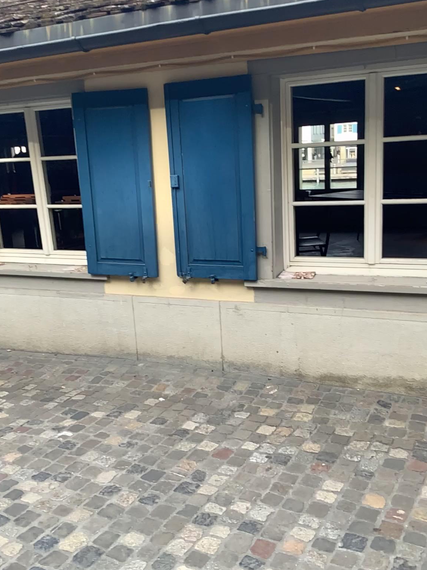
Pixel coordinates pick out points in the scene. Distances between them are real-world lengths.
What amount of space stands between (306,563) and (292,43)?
249 centimetres

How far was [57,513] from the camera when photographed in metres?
2.58

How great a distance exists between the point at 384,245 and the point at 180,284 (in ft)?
4.46

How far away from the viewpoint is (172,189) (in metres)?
3.89

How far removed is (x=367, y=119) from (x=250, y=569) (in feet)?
8.48

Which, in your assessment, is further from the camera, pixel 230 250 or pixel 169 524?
pixel 230 250

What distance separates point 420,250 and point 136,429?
2.01 metres

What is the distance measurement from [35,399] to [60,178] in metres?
1.72

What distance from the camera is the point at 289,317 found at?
3.79 m

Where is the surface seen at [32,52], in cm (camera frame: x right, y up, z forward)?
(-113, 145, 374)

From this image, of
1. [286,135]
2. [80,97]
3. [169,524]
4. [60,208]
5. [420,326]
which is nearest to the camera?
[169,524]

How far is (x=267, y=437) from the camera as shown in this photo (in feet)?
10.3

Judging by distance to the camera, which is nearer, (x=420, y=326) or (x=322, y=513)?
(x=322, y=513)

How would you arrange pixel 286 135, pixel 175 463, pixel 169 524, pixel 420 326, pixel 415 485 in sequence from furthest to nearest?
pixel 286 135
pixel 420 326
pixel 175 463
pixel 415 485
pixel 169 524

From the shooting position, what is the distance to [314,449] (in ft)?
9.83

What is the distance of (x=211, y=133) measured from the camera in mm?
3696

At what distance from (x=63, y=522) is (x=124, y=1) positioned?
2853mm

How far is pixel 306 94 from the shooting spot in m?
3.62

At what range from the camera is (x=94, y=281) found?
171 inches

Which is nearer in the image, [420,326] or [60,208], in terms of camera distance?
[420,326]

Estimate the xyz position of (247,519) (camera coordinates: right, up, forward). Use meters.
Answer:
(0.14, -0.97, 2.46)

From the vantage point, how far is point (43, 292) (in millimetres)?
4602

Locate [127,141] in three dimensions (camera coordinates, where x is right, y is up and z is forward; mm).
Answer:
(-574, 959, 3988)
